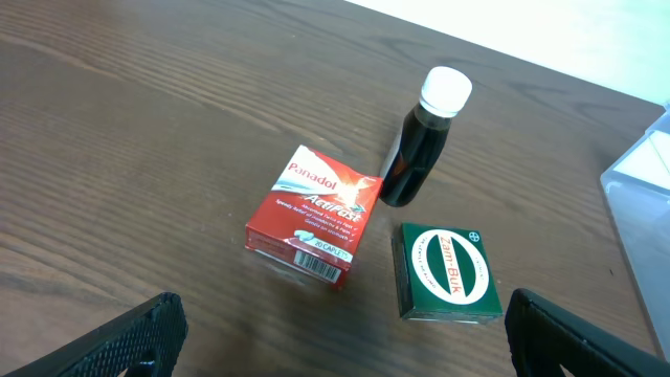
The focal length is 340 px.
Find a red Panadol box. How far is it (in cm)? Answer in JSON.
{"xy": [306, 225], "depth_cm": 22.3}
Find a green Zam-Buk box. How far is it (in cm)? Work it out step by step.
Position in the image: (445, 284)
Edge pixels: (396, 272), (490, 272)
Span in the image = 490 - 396 = 94 px
Actual span ~ 6.5 cm
Depth = focal length * actual span / span in the image = 340 * 6.5 / 94 = 23.5 cm
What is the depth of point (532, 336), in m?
0.08
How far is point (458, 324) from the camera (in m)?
0.23
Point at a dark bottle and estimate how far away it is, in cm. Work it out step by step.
Position in the image: (420, 141)
Edge pixels: (388, 204), (455, 70)
Span in the image = sqrt((455 - 388)**2 + (204 - 70)**2) = 150 px
Actual span ~ 11.5 cm
Depth = focal length * actual span / span in the image = 340 * 11.5 / 150 = 26.1 cm
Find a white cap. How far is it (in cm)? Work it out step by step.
Position in the image: (447, 85)
Edge pixels: (434, 113), (456, 70)
Span in the image = sqrt((456 - 434)**2 + (113 - 70)**2) = 48 px
Actual span ~ 3.3 cm
Depth = focal length * actual span / span in the image = 340 * 3.3 / 48 = 23.4 cm
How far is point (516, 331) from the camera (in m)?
0.09
